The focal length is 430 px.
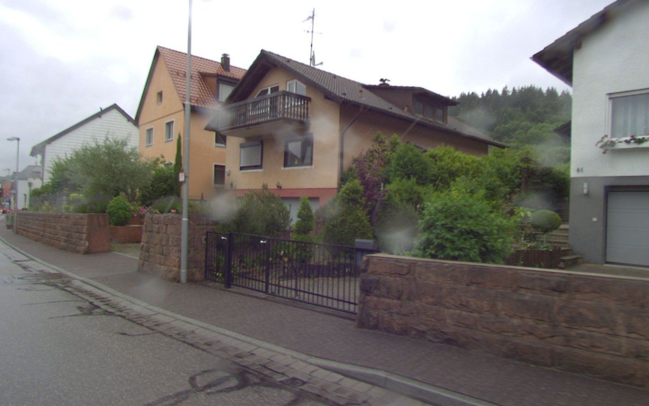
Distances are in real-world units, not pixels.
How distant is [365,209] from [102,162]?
13451mm

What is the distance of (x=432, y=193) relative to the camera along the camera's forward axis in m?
12.9

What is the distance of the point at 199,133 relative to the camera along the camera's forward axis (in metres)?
28.5

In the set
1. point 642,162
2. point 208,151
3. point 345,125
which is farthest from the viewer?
point 208,151

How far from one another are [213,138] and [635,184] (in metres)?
24.0

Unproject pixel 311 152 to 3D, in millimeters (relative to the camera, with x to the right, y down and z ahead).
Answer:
(-552, -2061, 18176)

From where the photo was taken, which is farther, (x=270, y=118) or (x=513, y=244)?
(x=270, y=118)

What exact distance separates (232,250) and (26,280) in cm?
464

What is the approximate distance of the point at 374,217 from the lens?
431 inches

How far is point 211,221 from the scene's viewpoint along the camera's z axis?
9887 millimetres

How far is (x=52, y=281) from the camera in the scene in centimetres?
961

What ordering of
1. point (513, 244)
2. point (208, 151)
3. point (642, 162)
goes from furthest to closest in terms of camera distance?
point (208, 151), point (642, 162), point (513, 244)

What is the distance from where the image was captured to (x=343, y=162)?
56.7 ft

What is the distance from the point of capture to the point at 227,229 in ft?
32.6

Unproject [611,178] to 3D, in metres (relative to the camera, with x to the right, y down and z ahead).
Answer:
(7.78, -0.65, 11.63)

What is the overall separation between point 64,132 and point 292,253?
37.4 m

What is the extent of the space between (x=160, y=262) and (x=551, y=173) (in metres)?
14.8

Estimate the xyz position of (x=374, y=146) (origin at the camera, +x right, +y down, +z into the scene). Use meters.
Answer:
(1.88, -2.09, 16.23)

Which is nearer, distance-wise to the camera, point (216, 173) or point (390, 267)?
point (390, 267)

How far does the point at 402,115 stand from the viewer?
18.2 meters

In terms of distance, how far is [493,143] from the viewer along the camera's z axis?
2525 cm

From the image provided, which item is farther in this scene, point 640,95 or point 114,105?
point 114,105

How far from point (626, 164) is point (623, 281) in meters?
3.78
